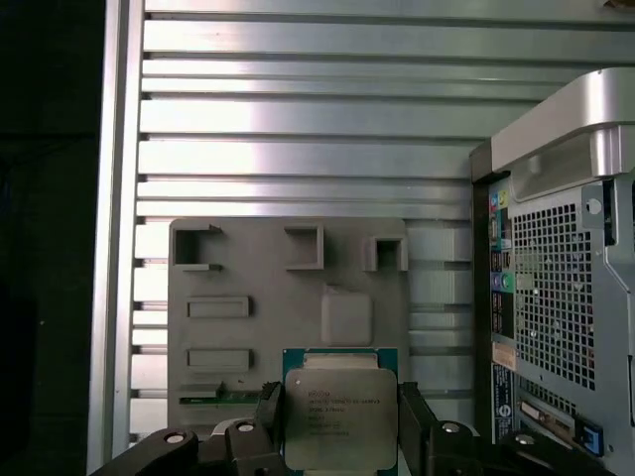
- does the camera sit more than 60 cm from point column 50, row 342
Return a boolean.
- True
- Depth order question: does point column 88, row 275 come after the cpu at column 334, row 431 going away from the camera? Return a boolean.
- True
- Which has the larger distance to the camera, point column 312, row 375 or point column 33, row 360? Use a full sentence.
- Of the pair point column 312, row 375 and point column 33, row 360, the one farther out is point column 33, row 360.
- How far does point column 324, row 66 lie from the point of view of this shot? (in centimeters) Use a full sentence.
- The camera is separated from point column 324, row 66 by 37.7 cm.
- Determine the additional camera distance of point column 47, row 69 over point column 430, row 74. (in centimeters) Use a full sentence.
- The camera's distance to point column 47, row 69 is greater than its distance to point column 430, row 74 by 81.5 cm.
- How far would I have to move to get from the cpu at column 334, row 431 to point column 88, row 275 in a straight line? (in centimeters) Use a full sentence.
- Going straight from the cpu at column 334, row 431 to point column 88, row 275 covers 123.2 cm.
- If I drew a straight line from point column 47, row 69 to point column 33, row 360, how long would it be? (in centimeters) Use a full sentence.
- The estimated distance from point column 33, row 360 to point column 47, row 69 is 88.3 cm.
